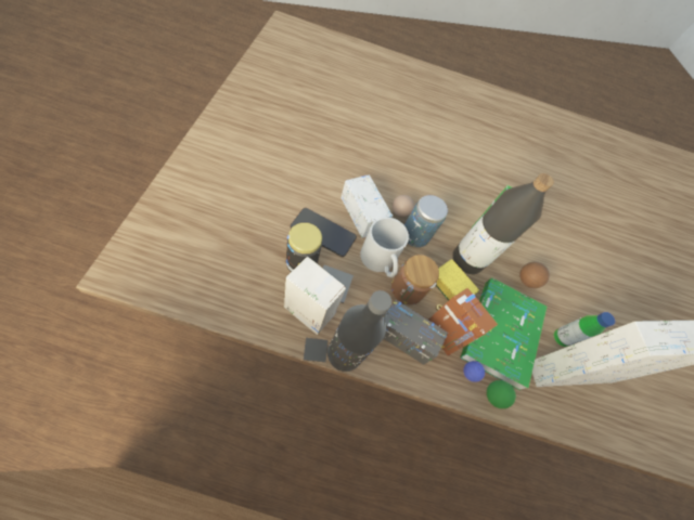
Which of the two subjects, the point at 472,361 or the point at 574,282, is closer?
the point at 472,361

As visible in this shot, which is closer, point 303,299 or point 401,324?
point 303,299

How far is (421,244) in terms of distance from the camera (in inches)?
36.21

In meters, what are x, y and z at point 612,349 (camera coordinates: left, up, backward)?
(-0.454, -0.153, -0.638)

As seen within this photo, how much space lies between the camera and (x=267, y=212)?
0.911 m

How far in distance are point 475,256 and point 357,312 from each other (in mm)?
407

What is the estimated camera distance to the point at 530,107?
1.300 m

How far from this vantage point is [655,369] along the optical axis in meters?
0.719

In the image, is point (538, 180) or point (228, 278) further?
point (228, 278)

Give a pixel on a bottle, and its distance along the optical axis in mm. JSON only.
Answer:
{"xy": [359, 333], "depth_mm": 584}

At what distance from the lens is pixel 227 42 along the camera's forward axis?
2.351 m

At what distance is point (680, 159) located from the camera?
51.53 inches

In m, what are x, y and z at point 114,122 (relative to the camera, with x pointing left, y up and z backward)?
(1.192, 0.703, -1.906)

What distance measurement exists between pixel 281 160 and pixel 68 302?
43.87 inches

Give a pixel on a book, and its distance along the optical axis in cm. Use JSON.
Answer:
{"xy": [511, 335], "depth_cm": 83.6}

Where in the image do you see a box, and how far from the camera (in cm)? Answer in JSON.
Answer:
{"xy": [619, 354], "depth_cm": 62.3}

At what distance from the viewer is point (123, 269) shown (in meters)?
0.784

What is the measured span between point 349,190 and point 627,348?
0.626 meters

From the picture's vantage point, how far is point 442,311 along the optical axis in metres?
0.757

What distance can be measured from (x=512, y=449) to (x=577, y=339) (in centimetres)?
88.9
